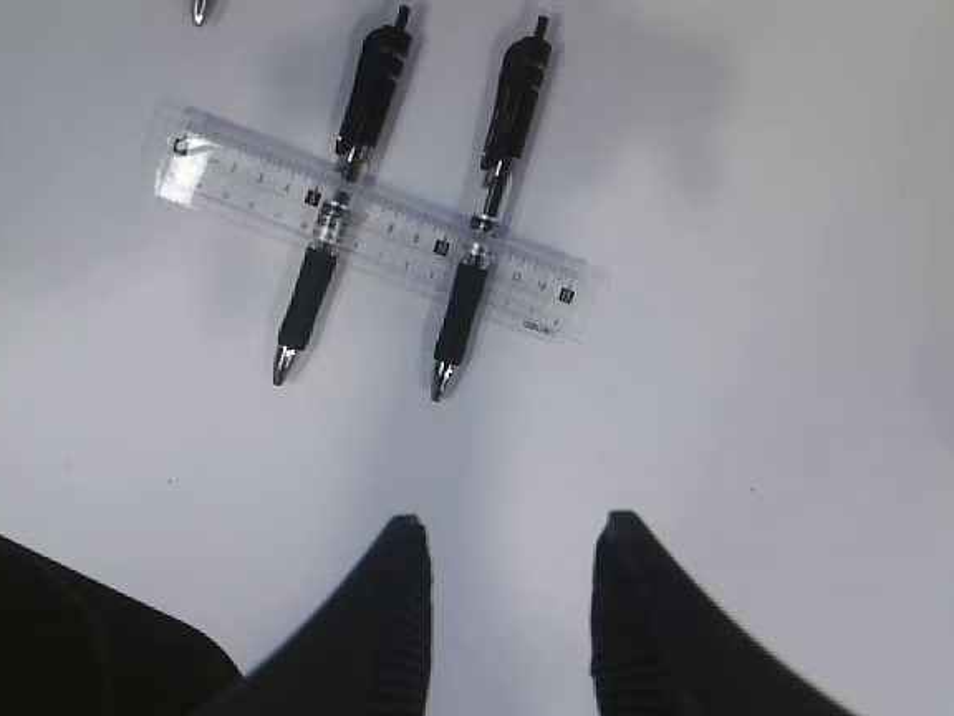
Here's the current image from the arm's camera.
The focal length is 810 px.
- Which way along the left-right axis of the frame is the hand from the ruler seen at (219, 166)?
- Right
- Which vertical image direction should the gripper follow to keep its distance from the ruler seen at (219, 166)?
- Down
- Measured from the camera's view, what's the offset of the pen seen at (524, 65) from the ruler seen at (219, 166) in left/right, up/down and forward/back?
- Right 0.113 metres, up 0.035 metres and back 0.008 metres
